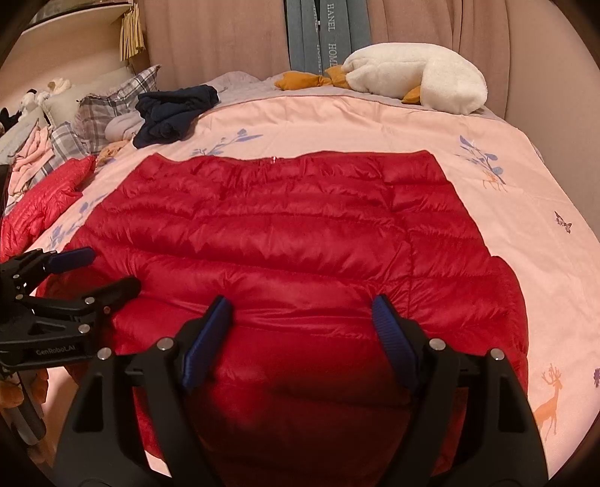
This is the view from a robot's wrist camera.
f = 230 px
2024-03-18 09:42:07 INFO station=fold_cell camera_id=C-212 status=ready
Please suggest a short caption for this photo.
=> Red puffer garment on a bed
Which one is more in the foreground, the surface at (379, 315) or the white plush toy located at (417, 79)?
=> The surface at (379, 315).
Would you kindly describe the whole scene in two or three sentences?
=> A red quilted puffer garment is spread on a bed with a peach-pink cover decorated with plants and a deer. Black gripper jaws with dark blue pads reach in from the bottom and left edges. Behind are a fluffy white item, a dark folded garment, plaid pillows and more clothing, with curtains at the back.
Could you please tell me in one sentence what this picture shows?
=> A red quilted puffer garment lies on a bed with a pale pink patterned cover, with black gripper jaws with blue pads in front of it.
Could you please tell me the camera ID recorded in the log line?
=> C-212
